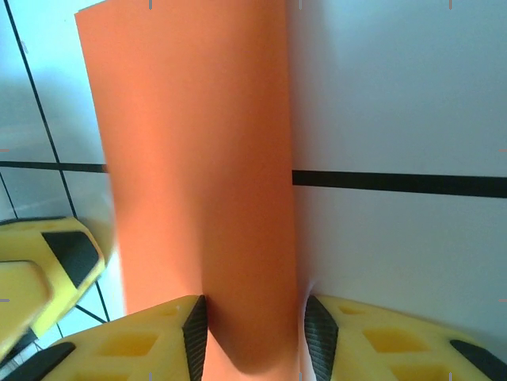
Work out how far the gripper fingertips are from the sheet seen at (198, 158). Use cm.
4.8
